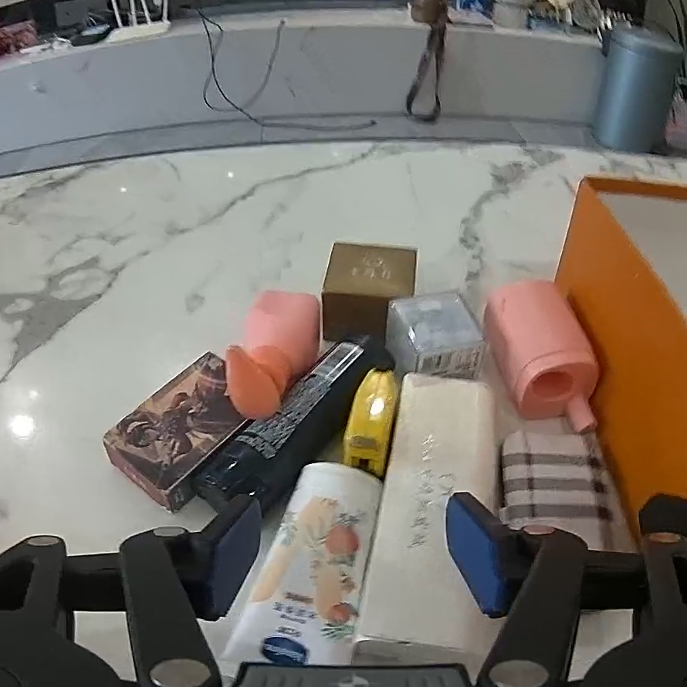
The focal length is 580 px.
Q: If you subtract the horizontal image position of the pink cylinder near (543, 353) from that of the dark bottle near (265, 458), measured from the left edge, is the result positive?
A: no
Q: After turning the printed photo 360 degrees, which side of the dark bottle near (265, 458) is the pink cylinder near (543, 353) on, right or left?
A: right
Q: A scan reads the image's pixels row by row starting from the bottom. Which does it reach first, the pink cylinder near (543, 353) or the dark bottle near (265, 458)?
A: the dark bottle
